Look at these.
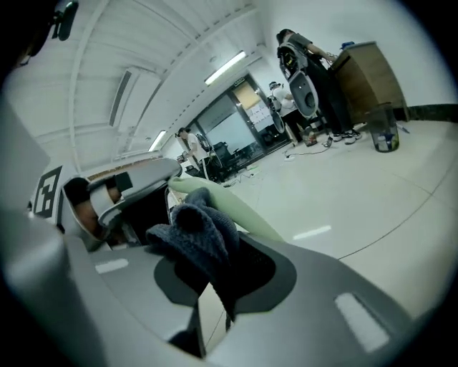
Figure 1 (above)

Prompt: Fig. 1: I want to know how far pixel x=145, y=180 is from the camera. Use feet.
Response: 0.3 feet

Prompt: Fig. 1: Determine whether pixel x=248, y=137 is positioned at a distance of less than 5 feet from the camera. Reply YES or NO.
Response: NO

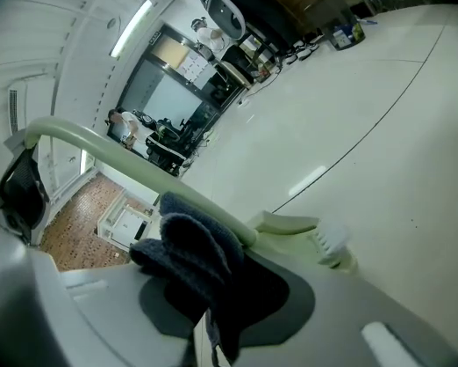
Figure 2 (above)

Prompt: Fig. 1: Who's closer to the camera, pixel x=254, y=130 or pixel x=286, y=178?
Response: pixel x=286, y=178

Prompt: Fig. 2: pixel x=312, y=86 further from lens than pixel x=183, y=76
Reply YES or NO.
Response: NO

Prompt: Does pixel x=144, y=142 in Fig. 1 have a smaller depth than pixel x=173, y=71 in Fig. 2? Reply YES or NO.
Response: NO

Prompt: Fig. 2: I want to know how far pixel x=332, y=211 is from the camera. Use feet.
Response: 0.5 feet

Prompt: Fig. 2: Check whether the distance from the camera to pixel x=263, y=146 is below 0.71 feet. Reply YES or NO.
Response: NO

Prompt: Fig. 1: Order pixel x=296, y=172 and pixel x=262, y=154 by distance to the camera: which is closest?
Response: pixel x=296, y=172

